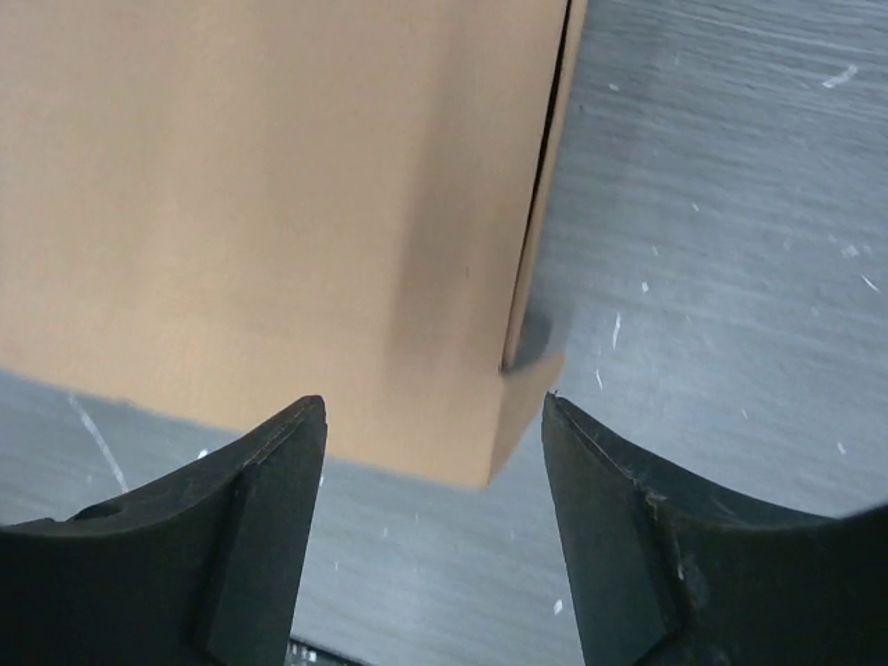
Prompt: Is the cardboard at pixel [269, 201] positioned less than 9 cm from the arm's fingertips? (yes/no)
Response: No

